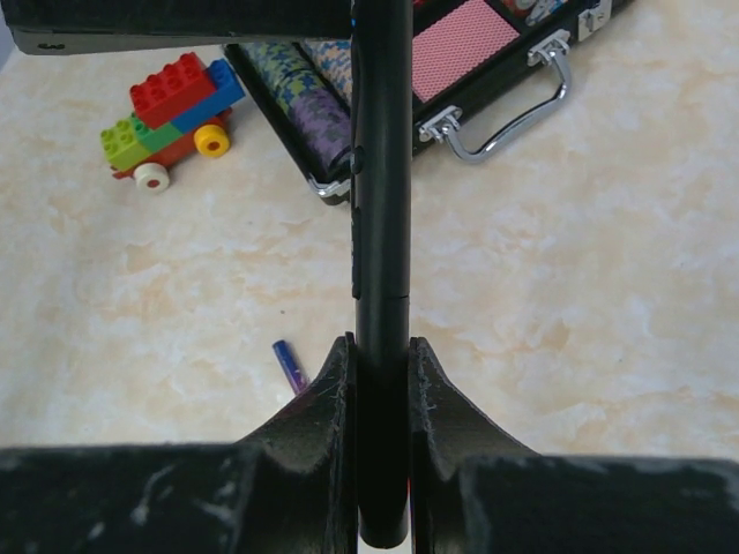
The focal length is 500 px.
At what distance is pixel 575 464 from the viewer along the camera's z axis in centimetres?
3.3

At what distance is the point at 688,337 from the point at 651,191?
4.00 inches

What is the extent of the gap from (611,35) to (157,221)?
1.334 ft

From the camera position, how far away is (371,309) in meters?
0.11

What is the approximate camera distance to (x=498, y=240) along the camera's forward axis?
34.7 cm

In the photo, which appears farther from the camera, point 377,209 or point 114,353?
point 114,353

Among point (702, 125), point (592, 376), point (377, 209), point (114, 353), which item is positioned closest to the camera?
point (377, 209)

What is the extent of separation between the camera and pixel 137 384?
40.3cm

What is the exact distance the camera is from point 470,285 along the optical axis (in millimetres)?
343

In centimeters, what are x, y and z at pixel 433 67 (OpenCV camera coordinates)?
(5.0, -16.3, 38.7)

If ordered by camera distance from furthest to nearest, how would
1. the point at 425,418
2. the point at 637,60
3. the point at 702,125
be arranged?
the point at 637,60 > the point at 702,125 > the point at 425,418

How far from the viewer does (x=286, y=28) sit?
0.13m

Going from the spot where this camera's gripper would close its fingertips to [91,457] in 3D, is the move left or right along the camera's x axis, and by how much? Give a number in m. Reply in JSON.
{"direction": "left", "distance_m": 0.025}

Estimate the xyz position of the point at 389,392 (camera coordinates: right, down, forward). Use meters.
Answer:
(0.005, 0.027, 0.115)

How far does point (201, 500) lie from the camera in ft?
0.11

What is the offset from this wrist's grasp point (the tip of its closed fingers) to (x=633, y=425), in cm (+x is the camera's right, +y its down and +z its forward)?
(15.0, 6.6, 13.4)

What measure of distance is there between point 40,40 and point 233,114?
0.37 m

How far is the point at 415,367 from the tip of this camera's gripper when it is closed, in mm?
33

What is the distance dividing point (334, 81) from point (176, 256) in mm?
197

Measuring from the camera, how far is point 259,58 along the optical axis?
0.42 m

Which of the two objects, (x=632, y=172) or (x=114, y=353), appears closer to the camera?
(x=632, y=172)

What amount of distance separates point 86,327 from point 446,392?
1.397 ft

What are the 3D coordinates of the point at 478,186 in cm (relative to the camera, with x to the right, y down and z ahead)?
(8.1, -6.7, 36.6)

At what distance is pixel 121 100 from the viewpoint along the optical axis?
0.53 m

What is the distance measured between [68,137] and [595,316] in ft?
1.75

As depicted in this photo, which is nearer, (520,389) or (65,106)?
(520,389)

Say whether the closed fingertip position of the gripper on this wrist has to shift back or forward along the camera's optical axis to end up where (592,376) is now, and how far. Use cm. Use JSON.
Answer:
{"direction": "forward", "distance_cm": 14.9}
